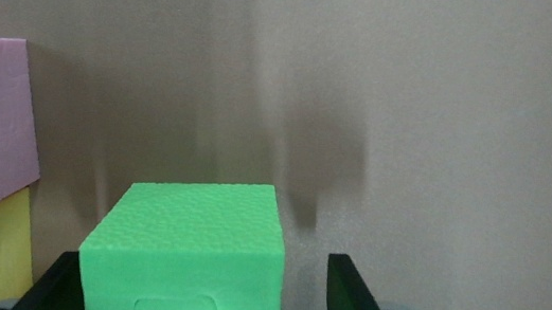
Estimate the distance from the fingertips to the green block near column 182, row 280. approximately 5.1 cm
